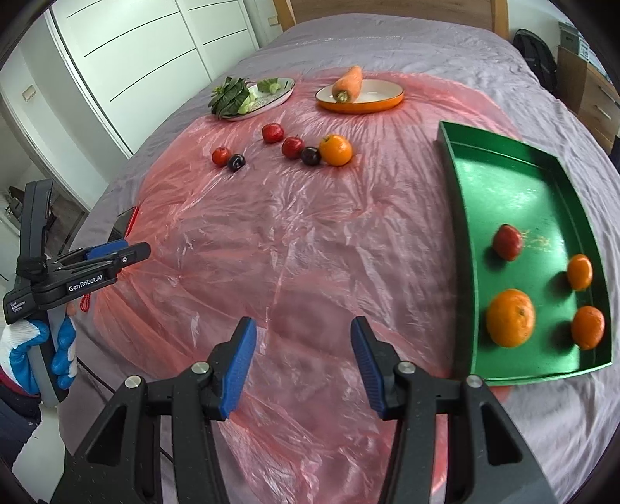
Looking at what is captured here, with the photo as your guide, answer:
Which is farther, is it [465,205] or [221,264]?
[221,264]

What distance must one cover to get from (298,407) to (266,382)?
1.30 inches

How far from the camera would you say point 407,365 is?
7.7cm

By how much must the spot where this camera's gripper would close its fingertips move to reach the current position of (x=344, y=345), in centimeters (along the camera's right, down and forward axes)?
(3.1, 2.9, 4.3)

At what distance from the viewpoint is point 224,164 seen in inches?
13.40

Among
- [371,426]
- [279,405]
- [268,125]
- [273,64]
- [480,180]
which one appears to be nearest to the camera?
[371,426]

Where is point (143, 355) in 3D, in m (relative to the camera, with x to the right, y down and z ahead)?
(-0.180, 0.108, 0.210)

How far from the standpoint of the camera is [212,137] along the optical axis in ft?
1.27

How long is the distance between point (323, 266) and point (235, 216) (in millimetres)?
129

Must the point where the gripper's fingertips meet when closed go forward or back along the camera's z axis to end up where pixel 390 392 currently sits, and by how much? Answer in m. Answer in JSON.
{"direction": "back", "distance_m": 0.060}

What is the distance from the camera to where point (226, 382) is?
0.231 feet

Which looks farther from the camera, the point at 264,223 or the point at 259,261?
the point at 264,223

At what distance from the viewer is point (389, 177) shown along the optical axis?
241mm

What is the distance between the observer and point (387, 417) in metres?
0.07

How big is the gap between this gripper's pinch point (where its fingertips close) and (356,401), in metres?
0.07

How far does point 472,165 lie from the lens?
0.23 meters

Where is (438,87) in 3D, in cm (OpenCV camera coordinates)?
(26.0, -33.1, 31.3)

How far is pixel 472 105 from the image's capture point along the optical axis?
10.82 inches

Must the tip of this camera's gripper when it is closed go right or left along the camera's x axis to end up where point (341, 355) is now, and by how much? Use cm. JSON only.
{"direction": "right", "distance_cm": 2.8}

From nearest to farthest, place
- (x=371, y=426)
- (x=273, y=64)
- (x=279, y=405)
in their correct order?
1. (x=371, y=426)
2. (x=279, y=405)
3. (x=273, y=64)

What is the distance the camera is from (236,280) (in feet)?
0.74

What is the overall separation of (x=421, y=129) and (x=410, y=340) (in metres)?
0.29

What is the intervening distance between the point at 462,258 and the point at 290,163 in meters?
0.24

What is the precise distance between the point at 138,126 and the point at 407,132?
1.14m

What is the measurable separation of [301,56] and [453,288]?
883 mm

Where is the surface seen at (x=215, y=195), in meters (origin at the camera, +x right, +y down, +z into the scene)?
(-0.119, -0.087, 0.301)

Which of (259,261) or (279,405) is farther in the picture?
(259,261)
